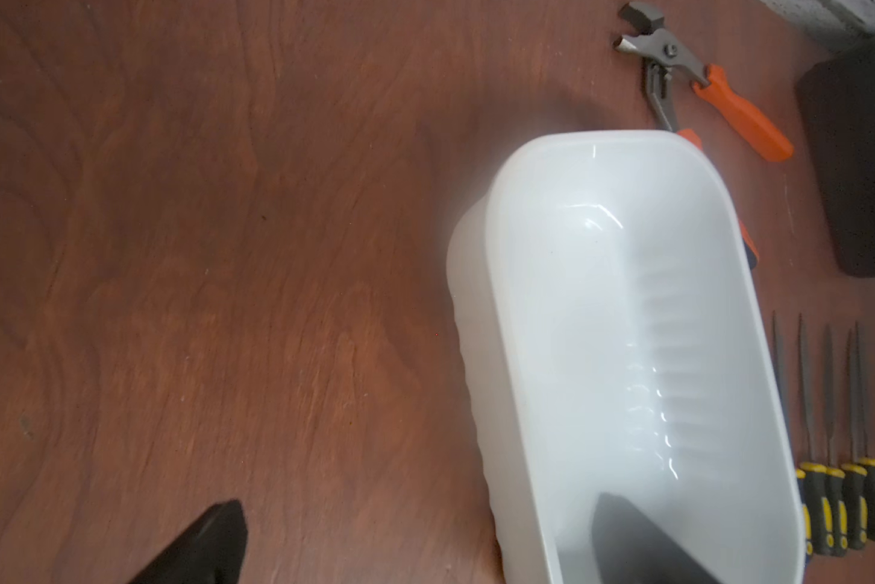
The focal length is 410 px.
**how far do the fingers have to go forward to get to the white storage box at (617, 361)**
roughly 15.2 centimetres

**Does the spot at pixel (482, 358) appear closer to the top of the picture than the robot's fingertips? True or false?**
true

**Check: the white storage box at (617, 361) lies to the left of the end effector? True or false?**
false

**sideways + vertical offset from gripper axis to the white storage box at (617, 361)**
right by 12.7 centimetres and down by 8.0 centimetres

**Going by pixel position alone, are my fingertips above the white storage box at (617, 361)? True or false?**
false

